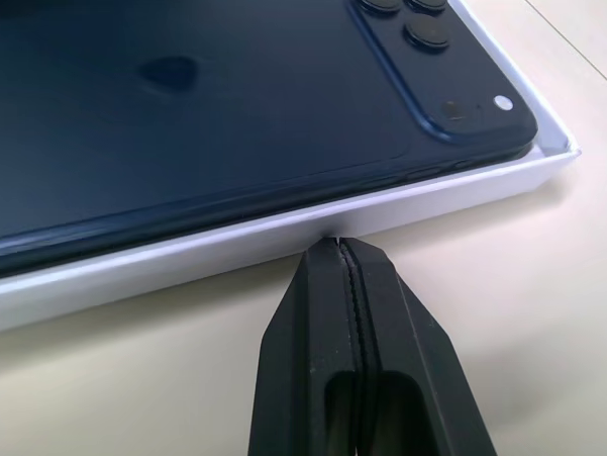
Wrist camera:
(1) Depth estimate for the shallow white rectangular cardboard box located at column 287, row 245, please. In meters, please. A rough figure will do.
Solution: 0.09m
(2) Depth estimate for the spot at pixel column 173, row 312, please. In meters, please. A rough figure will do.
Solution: 0.09m
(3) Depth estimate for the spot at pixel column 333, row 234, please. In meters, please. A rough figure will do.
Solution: 0.10m
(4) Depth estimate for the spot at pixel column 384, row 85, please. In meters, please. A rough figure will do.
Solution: 0.12m
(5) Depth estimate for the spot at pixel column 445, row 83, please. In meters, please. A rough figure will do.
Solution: 0.12m
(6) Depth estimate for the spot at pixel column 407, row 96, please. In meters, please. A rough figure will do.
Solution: 0.12m
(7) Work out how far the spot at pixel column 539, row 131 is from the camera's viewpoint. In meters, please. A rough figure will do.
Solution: 0.13m
